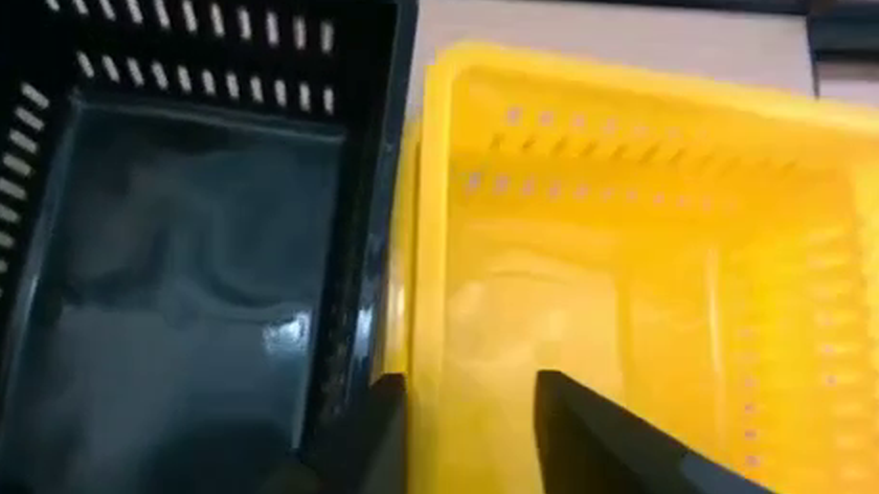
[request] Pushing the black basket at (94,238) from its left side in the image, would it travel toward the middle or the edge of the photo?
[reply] the middle
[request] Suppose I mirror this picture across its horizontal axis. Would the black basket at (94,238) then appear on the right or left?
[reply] left
